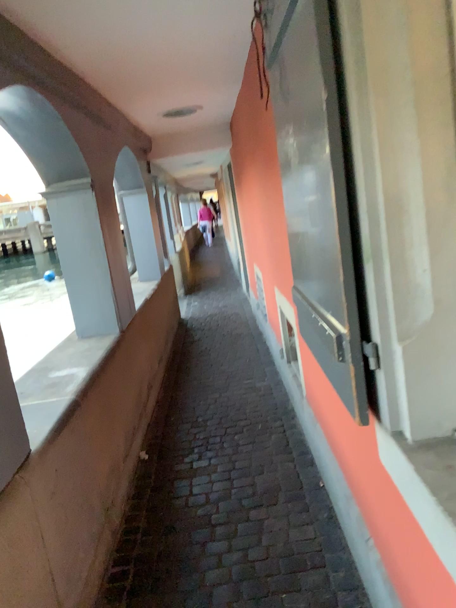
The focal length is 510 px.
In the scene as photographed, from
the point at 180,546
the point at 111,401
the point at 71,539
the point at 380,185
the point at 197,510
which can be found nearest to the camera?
the point at 380,185

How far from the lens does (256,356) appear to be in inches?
172

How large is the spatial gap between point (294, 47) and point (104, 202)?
2.09m

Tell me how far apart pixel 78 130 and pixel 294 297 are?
1.69 m

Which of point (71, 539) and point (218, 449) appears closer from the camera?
point (71, 539)

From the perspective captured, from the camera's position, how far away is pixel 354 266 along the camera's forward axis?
1171 mm

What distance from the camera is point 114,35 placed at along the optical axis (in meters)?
2.21

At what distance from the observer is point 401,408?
1.16 meters

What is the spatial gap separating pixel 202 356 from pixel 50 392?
2.48 m

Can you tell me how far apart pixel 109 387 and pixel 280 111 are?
1.69 meters

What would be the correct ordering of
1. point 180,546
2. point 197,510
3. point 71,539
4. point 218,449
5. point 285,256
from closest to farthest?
point 71,539
point 180,546
point 197,510
point 218,449
point 285,256

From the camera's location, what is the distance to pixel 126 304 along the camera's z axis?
11.3ft

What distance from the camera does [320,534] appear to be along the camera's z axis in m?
2.10

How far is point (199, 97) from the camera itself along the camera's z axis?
353cm

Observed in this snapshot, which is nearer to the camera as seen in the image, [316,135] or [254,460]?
[316,135]

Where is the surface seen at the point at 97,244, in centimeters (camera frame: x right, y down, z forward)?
(-80, -32, 310)

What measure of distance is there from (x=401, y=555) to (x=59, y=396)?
1434 millimetres

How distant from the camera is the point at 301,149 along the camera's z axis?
136cm

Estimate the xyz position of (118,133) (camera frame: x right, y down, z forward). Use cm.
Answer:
(-83, -126, 389)

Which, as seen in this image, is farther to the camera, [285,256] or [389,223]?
[285,256]

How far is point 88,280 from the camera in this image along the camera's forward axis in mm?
3111

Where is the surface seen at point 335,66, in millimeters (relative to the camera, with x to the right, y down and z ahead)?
(226, -484, 1059)

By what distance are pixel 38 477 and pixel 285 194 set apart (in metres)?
1.18
